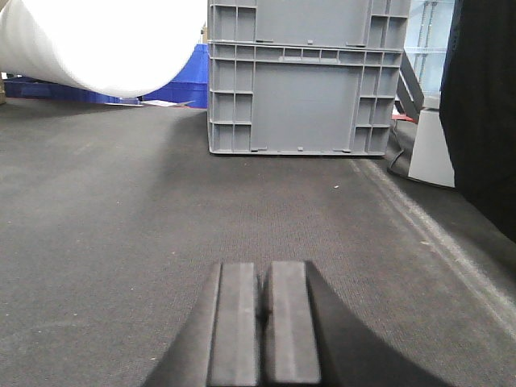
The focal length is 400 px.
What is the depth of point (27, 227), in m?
0.507
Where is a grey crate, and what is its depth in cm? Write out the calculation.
Position in the image: (282, 100)
Edge pixels: (210, 98), (393, 101)
Apparent size = sqrt((393 - 210)**2 + (101 - 98)**2) = 183 px
True size ~ 38.6 cm
Distance = focal length * true size / apparent size = 400 * 38.6 / 183 = 84.4 cm
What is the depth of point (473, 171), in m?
0.481
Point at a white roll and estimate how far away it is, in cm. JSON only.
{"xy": [111, 47], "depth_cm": 118.0}
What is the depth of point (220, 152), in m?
0.844
